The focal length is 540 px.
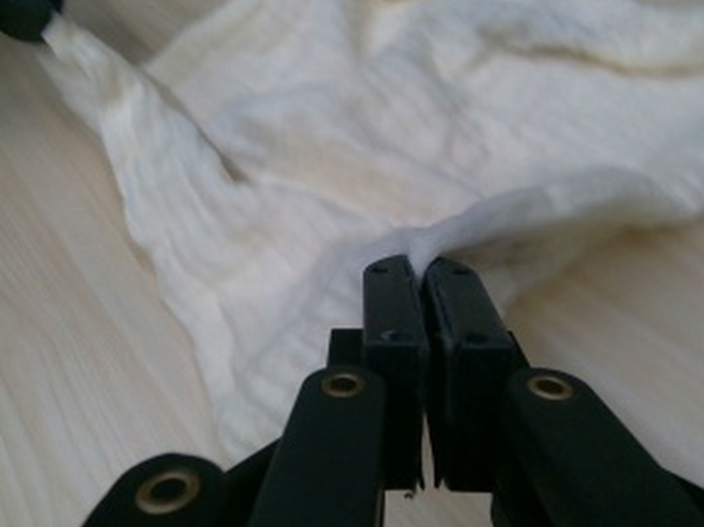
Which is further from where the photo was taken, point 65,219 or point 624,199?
point 65,219

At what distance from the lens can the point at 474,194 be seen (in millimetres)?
181

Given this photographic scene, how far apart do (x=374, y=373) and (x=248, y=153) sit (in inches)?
5.87

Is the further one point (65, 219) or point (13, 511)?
point (65, 219)

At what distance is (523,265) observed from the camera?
155 millimetres

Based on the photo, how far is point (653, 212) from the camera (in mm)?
159

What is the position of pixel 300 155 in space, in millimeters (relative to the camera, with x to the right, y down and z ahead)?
(-19, -40, 196)

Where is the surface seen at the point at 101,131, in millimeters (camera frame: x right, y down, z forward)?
(-99, -53, 213)

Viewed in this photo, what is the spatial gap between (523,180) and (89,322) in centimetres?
15.9

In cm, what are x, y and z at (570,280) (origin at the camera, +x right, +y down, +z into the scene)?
(6.7, 0.5, 16.2)

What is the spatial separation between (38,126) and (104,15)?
0.269ft

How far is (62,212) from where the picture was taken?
8.55 inches

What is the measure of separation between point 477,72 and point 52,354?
0.190 meters

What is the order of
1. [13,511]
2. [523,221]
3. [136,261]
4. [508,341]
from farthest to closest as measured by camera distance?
[136,261]
[13,511]
[523,221]
[508,341]

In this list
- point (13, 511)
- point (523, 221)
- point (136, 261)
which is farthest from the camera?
point (136, 261)

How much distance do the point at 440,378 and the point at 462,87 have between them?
0.537 ft

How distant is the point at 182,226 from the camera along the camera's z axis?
0.189m

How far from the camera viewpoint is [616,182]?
13.6cm

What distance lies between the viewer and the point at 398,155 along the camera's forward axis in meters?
0.190

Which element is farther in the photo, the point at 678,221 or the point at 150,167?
the point at 150,167

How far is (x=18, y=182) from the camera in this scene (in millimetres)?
232

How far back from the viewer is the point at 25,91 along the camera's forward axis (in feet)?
0.872

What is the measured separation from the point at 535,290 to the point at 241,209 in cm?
10.1
